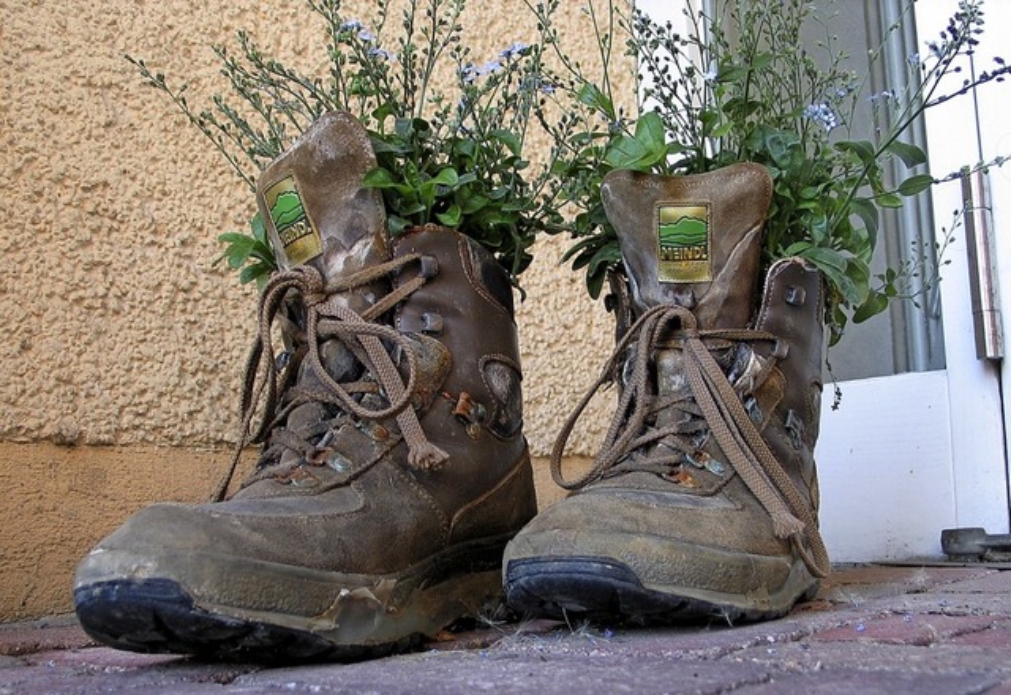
Question: depth of the worn leather boot at pixel x=340, y=446
(in m)
Answer: 0.795

Question: Looking at this picture, how long is the pair of hiking boots? (in m)
Answer: 0.356

